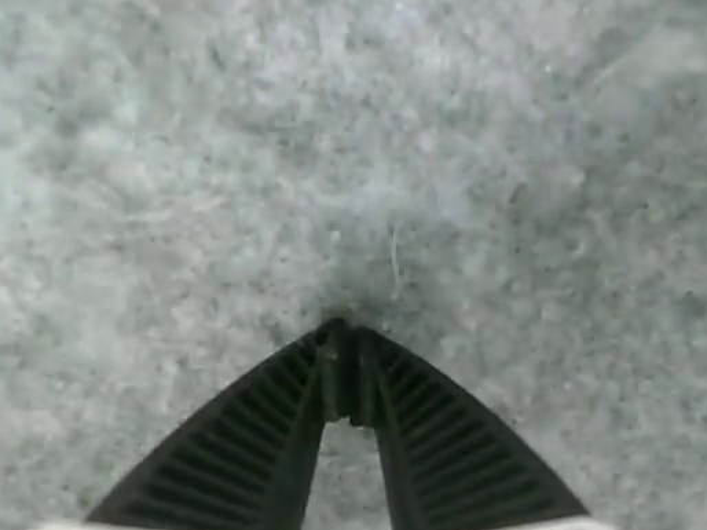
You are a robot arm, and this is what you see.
Tell me if the spot at pixel <308, 406> is beyond 30 cm from the camera.
=> No.
Tell me how far into the scene the spot at pixel <260, 486> sits, measured from the camera.
=> 8.7 cm or so.
What's the distance from my viewpoint to the spot at pixel <200, 388>?
=> Somewhere near 12.1 cm.
